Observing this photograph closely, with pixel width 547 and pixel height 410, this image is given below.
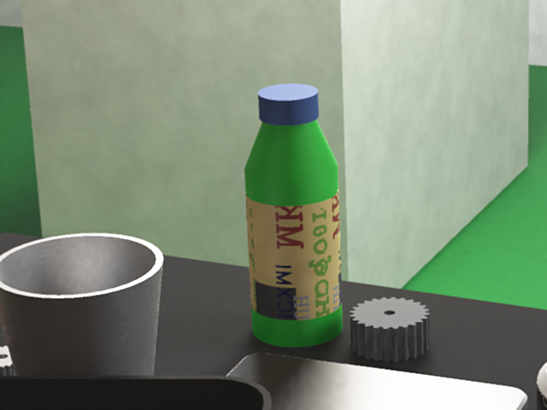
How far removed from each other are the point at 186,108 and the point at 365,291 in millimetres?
1460

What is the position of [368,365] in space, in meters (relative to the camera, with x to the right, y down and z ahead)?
(0.047, 0.080, 0.854)

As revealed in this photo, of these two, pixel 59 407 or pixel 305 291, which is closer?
pixel 59 407

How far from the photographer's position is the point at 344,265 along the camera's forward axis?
235.1 centimetres

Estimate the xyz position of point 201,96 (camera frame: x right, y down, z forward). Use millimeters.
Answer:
(-100, -149, 2365)

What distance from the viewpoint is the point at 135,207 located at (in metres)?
2.476

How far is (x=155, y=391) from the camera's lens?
2.434 ft

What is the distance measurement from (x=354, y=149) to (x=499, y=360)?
147.9 centimetres

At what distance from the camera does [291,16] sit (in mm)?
2264

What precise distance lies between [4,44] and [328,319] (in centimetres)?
328.0

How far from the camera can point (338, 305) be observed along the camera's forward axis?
884mm

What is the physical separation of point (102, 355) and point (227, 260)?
1.681 metres

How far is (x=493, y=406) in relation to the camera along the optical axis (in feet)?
2.583

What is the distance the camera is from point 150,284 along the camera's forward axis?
29.86 inches

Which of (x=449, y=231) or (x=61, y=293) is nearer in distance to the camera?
(x=61, y=293)

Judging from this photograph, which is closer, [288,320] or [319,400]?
[319,400]

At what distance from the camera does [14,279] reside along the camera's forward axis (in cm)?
79.2
